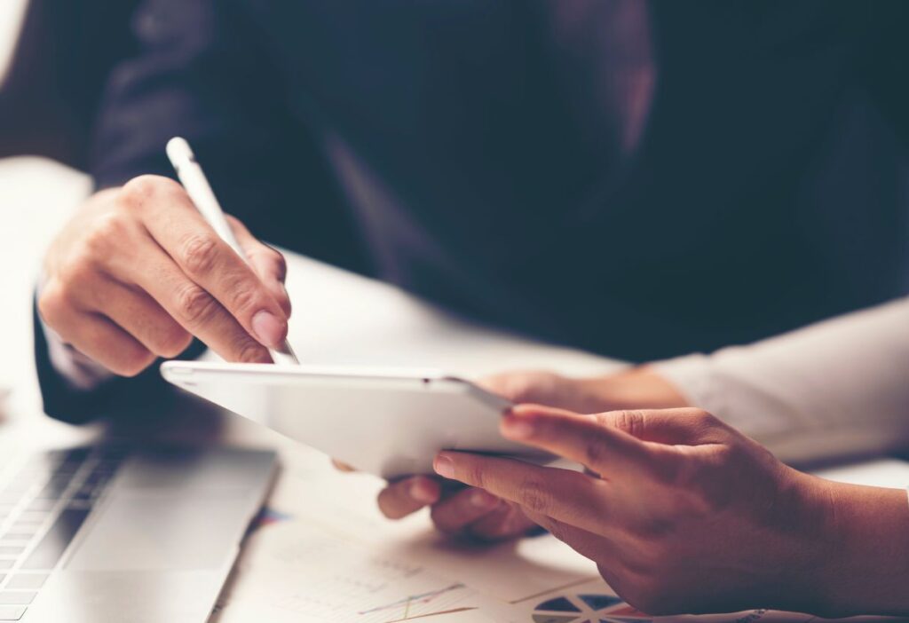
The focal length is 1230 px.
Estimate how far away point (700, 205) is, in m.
0.89
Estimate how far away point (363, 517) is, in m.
0.66
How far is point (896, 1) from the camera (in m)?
0.84
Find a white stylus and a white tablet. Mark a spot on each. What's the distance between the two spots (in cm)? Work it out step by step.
White stylus: pixel (213, 215), depth ≈ 62.4 cm
White tablet: pixel (360, 411), depth ≈ 49.4 cm
Offset in the image plane ≈ 12.3 cm
Depth offset = 62.4 - 49.4 = 13.0 cm
Total distance = √(offset in the image plane² + depth offset²) = √(12.3² + 13.0²) = 17.9 cm
